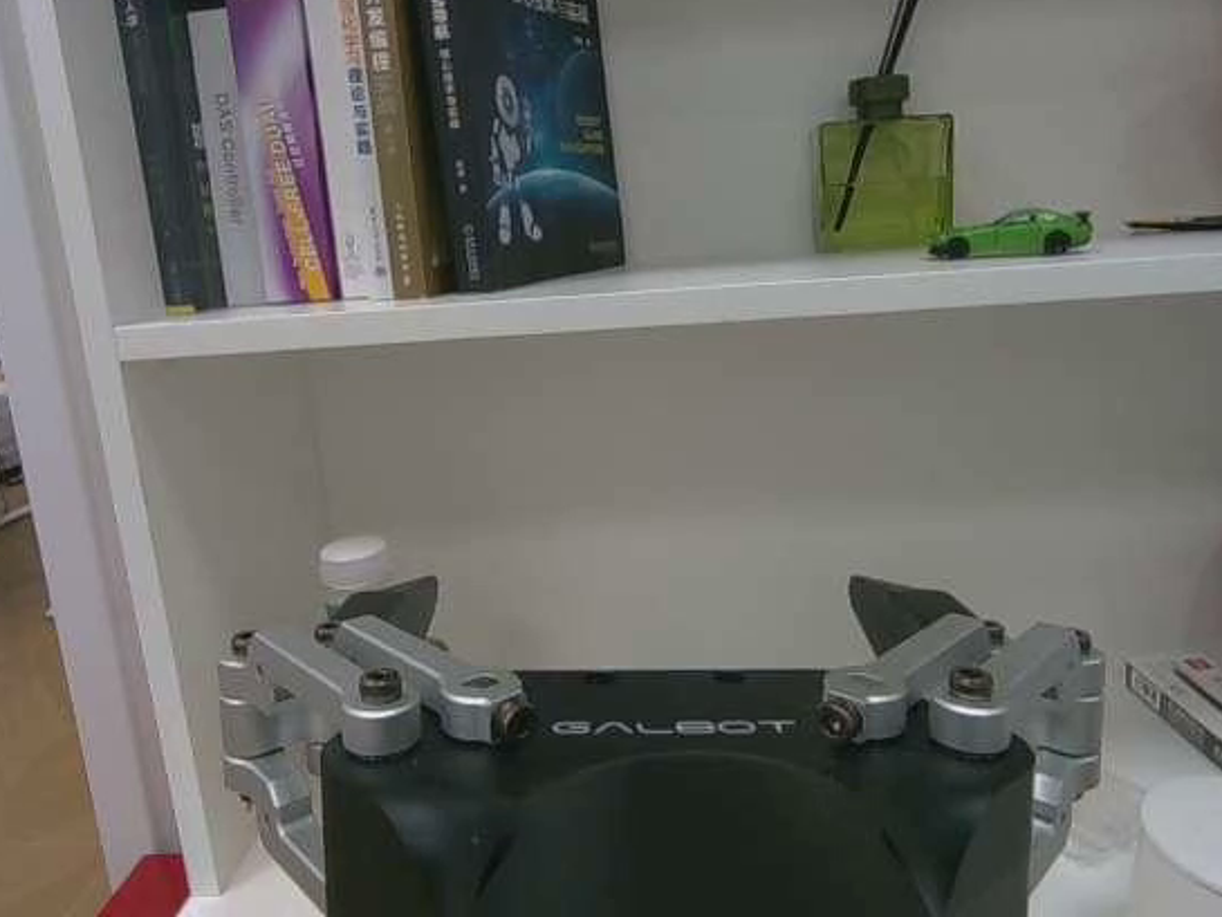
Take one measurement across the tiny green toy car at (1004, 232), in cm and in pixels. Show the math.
Actual size ≈ 7.3 cm
Edges: (939, 236), (1092, 229)
Apparent size = √((1092 - 939)² + (236 - 229)²) = 153 px
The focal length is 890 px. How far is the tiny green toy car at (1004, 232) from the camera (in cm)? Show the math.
Distance = focal length · actual size / apparent size = 890 · 7.3 / 153 = 42.5 cm
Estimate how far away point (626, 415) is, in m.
0.693
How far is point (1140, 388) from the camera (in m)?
0.662
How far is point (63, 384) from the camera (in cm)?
72.0
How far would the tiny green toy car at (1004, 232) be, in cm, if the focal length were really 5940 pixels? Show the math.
Distance = focal length · actual size / apparent size = 5940 · 7.3 / 153 = 283.4 cm
